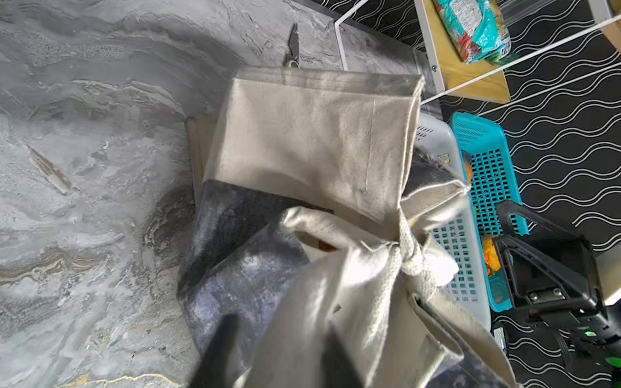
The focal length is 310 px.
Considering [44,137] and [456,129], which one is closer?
[44,137]

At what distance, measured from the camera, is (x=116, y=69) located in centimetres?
31.9

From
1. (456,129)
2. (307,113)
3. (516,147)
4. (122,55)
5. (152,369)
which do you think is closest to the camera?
(307,113)

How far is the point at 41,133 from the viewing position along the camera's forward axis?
265 millimetres

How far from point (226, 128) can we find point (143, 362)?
22.7cm

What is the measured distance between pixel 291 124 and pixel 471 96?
16.64 inches

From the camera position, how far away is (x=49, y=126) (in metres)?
0.27

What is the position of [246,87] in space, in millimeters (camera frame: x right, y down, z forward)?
(-51, -78, 238)

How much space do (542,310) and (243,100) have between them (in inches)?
13.91

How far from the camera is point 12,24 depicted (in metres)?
0.27

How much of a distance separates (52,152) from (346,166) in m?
0.27

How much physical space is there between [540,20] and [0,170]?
0.96 m

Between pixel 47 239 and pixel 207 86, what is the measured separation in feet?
0.78

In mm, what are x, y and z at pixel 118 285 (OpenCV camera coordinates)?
(-187, 83, 286)

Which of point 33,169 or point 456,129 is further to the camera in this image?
point 456,129

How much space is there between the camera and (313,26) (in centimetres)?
55.0

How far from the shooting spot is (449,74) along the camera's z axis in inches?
18.82

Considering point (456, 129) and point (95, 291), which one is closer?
point (95, 291)

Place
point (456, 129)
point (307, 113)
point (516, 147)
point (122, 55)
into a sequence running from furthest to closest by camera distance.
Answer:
point (516, 147) > point (456, 129) > point (122, 55) > point (307, 113)

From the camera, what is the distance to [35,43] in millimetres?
274

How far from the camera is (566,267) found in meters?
0.34

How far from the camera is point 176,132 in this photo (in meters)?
0.35

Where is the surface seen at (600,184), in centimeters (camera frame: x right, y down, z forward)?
(56.0, -1.9, 65.4)
